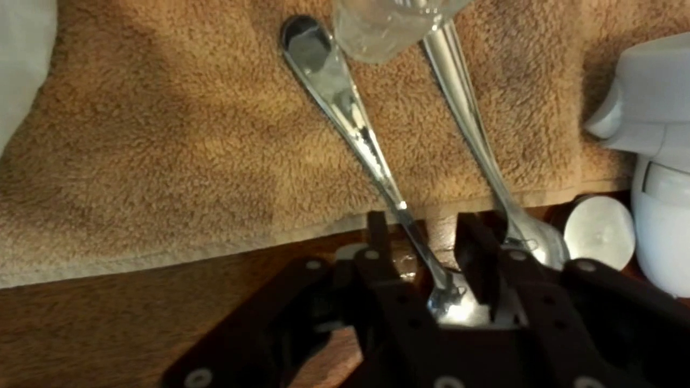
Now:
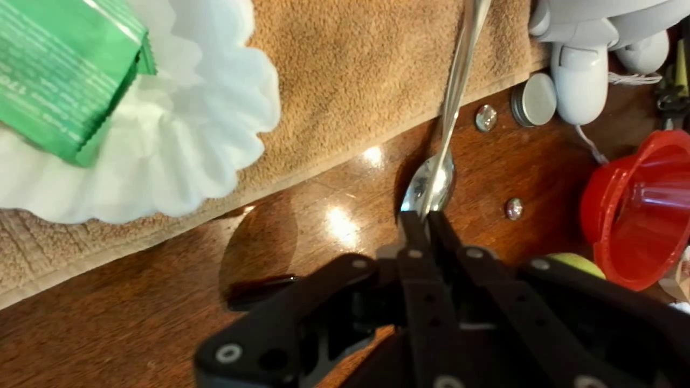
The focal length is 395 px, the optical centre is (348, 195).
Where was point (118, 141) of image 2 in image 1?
out of view
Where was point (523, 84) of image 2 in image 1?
[566, 207]
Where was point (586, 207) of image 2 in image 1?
out of view
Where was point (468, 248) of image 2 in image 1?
on the gripper
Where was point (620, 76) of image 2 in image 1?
out of view
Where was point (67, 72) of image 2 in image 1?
out of view
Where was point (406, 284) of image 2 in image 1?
on the gripper
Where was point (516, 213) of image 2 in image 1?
out of view
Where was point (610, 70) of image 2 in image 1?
out of view
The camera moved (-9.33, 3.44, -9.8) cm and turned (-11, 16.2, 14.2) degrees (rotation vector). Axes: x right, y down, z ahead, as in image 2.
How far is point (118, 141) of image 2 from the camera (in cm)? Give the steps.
In image 1: out of view, so can't triangulate
Estimated depth ≈ 17.7 cm
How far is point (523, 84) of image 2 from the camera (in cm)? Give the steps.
In image 1: (566, 207)
Lens distortion: small
Without the rotation = (566, 207) rotated by (11, -16.2, -14.2) degrees = (429, 97)
Parallax in x = 429 - 523 = -94 px
Pixels from centre = 429 - 348 = 81 px
Depth = (focal length * move right - pixels from centre * move ahead) / parallax = (395 * (-9.33) - 81 * (-9.8)) / (-94) = (-3685.35 - (-793.8)) / (-94) = -2891.55 / (-94) = 30.8 cm
